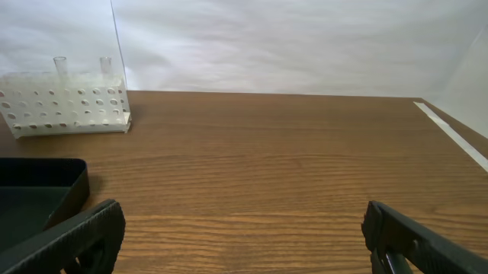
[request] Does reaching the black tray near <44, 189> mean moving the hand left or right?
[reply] Left
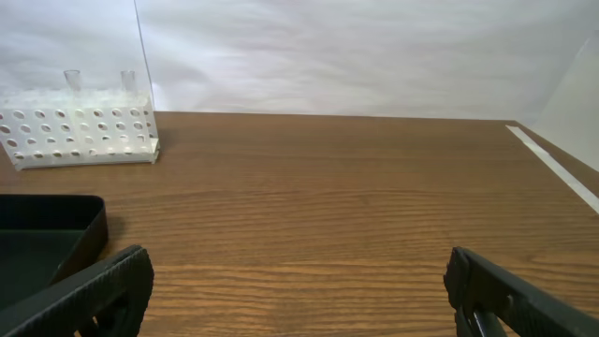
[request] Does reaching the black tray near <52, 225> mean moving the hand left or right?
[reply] Left
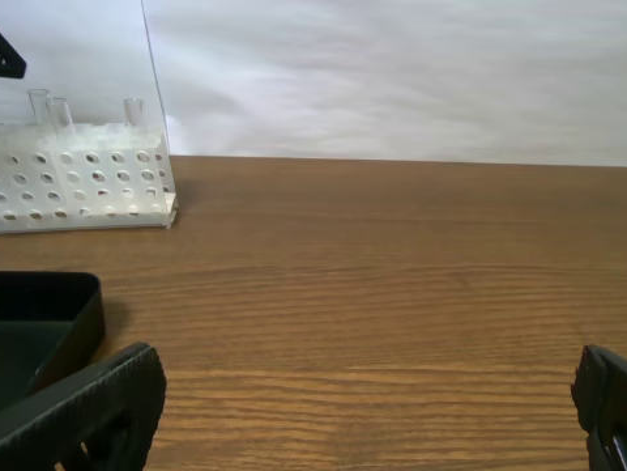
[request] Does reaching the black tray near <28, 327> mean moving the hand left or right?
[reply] Left
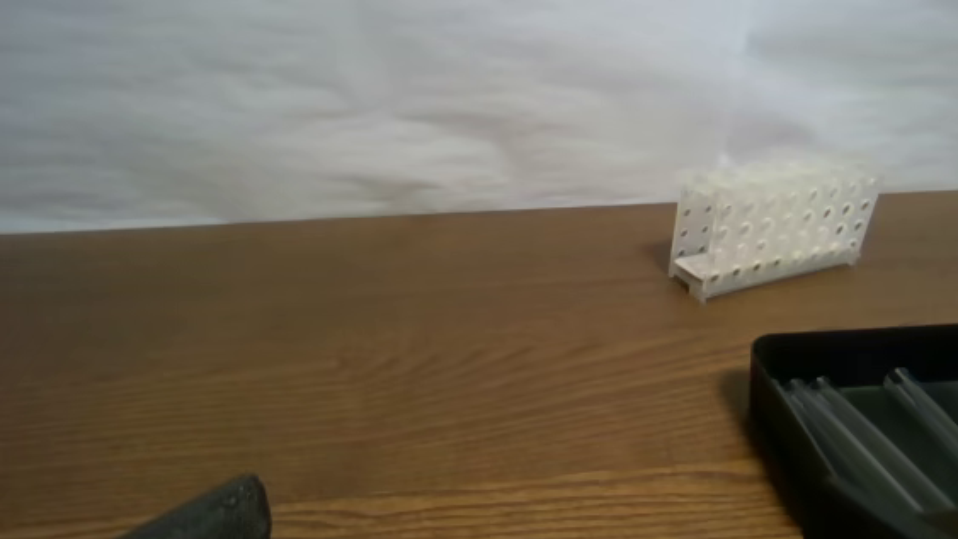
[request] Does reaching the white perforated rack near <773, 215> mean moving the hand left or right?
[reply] Right
